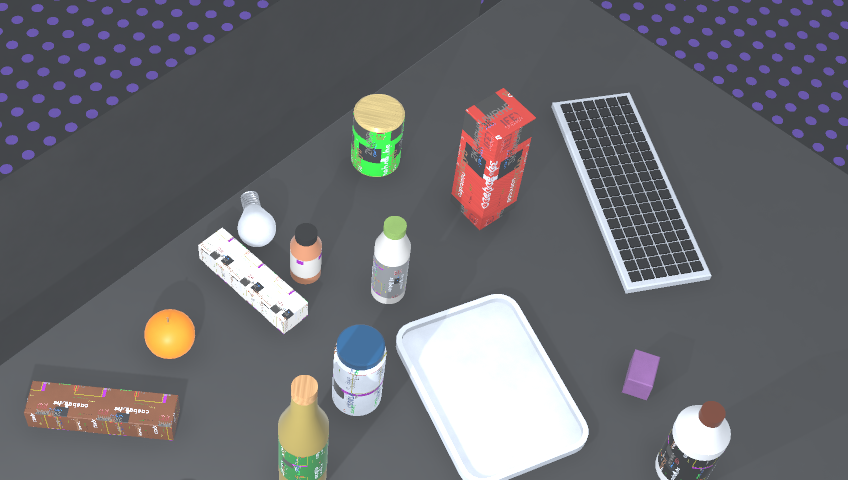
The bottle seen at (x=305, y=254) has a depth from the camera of 1.73 metres.
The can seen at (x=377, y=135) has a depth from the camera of 1.82 metres.
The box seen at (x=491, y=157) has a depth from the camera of 1.74 metres.
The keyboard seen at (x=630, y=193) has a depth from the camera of 1.91 metres.
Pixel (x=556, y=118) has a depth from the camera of 2.00 metres.
